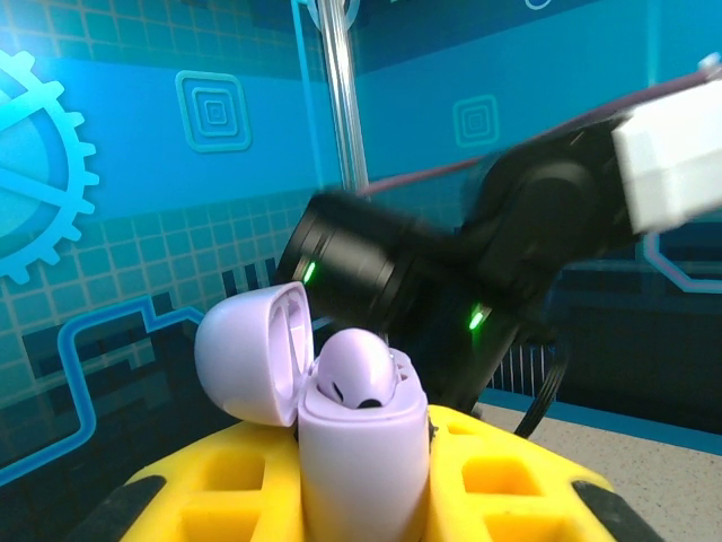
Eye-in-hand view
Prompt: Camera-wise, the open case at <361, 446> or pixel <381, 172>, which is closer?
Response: the open case at <361, 446>

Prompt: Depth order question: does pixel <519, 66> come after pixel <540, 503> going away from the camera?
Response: yes

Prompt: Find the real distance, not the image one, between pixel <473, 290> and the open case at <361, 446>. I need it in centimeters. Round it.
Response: about 16 centimeters

